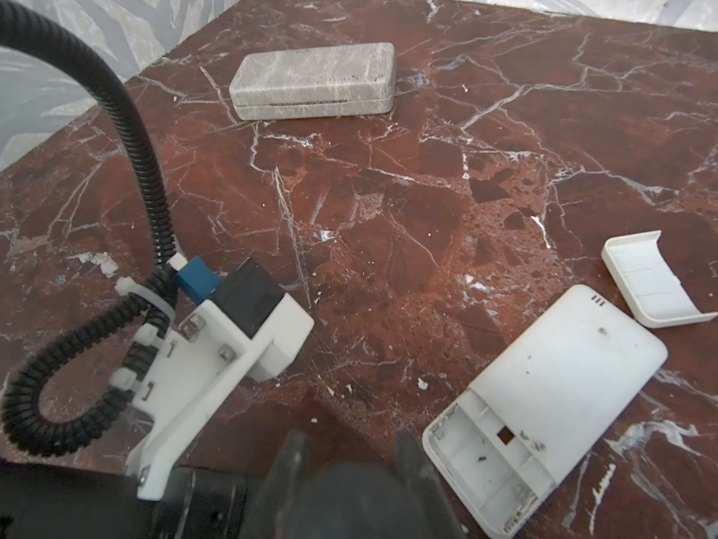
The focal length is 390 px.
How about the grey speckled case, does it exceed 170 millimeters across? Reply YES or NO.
NO
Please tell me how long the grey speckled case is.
about 162 millimeters
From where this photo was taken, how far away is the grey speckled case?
about 365 millimeters
